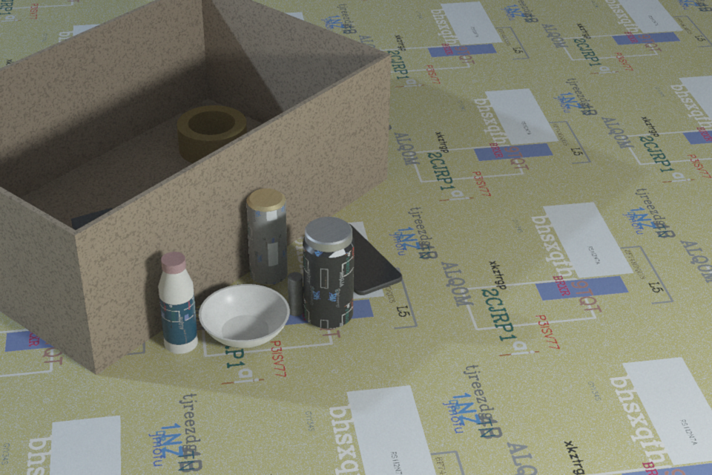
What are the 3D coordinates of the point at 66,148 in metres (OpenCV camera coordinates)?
(-0.454, -0.140, 1.899)

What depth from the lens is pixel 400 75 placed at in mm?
2203

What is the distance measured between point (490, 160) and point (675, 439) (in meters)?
0.65

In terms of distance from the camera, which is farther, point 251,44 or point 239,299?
point 251,44

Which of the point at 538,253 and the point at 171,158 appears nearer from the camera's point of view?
the point at 538,253

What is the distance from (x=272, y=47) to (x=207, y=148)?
0.642 feet

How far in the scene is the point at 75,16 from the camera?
237.9cm

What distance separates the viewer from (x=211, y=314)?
5.311 feet

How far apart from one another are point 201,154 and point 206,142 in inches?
0.94

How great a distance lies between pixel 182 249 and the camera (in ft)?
5.21

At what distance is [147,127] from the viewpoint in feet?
6.65

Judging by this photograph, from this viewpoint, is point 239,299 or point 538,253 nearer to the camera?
point 239,299

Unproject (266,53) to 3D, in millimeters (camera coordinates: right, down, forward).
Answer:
(-145, -297, 1965)

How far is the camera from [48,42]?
2.29 metres

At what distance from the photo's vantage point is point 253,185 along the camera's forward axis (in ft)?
5.43

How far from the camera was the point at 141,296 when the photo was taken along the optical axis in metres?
1.56

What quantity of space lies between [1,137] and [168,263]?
438 mm
